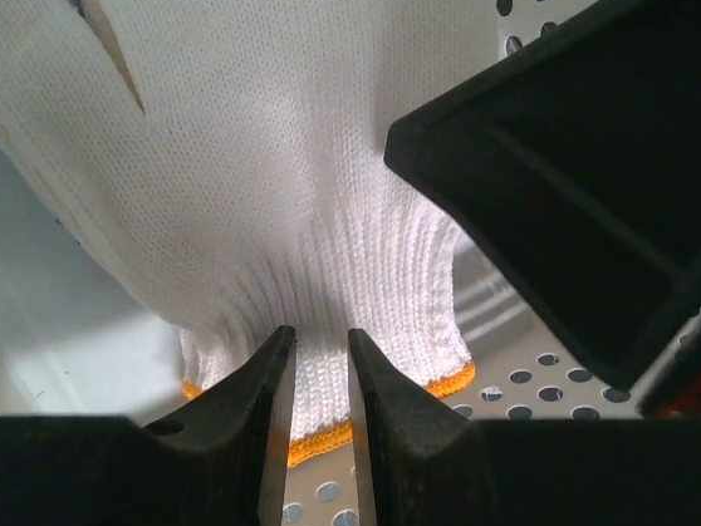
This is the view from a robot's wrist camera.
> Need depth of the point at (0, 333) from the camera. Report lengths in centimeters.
Estimated at 14.1 cm.
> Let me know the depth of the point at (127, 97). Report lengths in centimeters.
It's 11.8 cm away.
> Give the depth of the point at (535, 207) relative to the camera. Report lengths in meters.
Roughly 0.098 m.
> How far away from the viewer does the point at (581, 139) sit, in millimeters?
88 mm from the camera.
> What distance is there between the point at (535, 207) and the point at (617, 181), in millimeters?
Close to 16 mm.
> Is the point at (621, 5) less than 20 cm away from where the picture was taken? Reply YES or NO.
YES
